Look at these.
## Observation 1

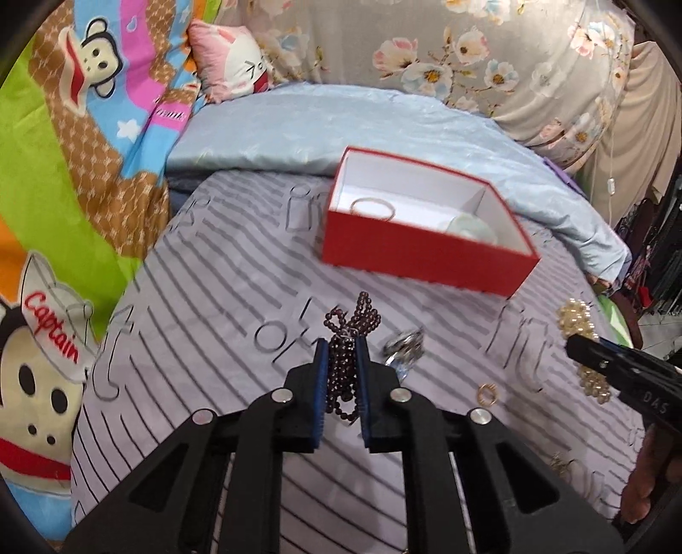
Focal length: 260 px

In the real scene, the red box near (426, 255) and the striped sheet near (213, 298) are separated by 201 millimetres, point to point.
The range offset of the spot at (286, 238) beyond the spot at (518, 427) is 121 millimetres.
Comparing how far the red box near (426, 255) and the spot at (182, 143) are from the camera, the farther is the spot at (182, 143).
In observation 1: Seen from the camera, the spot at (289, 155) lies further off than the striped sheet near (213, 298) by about 162 millimetres.
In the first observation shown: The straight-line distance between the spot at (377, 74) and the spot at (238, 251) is 1058 millimetres.
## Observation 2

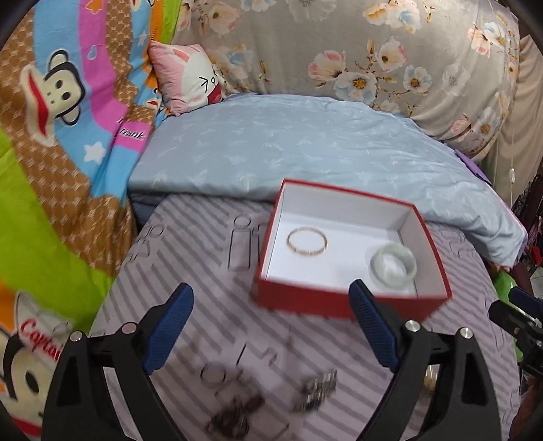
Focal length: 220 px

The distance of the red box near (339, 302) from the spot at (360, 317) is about 109 millimetres.
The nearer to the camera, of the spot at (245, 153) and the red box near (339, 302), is the red box near (339, 302).
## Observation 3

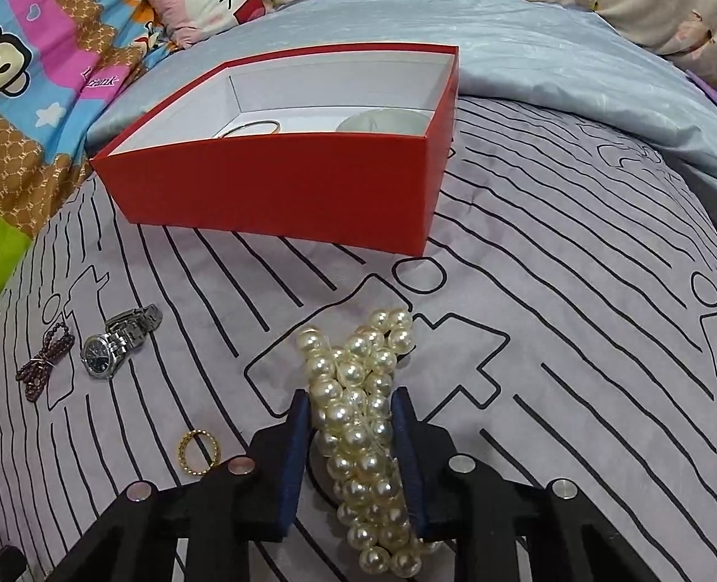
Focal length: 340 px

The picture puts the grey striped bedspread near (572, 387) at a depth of 116 millimetres.
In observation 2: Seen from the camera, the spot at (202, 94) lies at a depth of 755 millimetres.
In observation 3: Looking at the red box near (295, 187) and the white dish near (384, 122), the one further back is the white dish.
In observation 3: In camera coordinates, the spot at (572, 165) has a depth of 203 millimetres.
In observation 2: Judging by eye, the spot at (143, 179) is 370 millimetres from the camera.
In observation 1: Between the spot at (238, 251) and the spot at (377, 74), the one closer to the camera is the spot at (238, 251).
